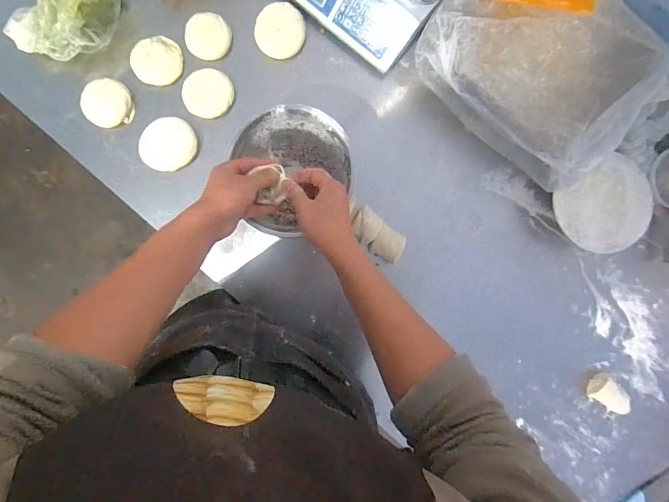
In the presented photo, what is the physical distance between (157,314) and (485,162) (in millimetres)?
593

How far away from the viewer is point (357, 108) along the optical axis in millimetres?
688

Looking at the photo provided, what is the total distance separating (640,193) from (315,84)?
0.59m

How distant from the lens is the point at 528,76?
2.019 feet

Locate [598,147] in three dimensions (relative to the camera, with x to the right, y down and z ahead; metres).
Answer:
(0.412, -0.163, 0.604)

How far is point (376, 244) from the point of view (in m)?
0.67

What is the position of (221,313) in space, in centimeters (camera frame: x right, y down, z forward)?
(-16.1, 8.6, 56.1)

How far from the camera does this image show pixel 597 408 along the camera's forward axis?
0.75 metres

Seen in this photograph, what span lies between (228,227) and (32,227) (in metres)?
1.39

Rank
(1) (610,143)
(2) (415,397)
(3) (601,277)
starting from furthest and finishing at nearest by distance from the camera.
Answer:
(3) (601,277)
(1) (610,143)
(2) (415,397)

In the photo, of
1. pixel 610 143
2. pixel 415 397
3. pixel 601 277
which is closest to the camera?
pixel 415 397

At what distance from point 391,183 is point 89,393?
532 mm

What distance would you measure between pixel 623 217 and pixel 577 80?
249 mm

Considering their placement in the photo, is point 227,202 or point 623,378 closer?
point 227,202

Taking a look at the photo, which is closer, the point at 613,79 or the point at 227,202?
the point at 227,202

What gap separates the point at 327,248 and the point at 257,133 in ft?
0.81

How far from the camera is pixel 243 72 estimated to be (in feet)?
2.15

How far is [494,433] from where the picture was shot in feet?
1.28

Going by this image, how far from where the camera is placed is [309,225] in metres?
0.52

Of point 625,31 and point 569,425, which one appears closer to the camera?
point 625,31

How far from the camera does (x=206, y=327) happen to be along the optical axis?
0.51 m

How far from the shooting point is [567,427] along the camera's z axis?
0.76 metres

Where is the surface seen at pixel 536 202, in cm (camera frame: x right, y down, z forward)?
(37.0, -9.2, 71.6)
